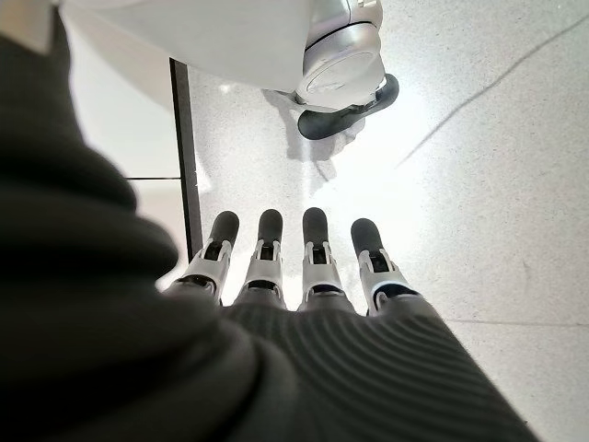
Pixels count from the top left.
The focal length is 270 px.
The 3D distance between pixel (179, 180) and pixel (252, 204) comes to 16.1 centimetres.
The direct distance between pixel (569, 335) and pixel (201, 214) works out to 73.7 centimetres.
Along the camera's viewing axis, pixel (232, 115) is 58.7 centimetres out.
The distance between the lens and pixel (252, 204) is 60.3 centimetres.
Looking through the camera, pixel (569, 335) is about 47.6 centimetres away.
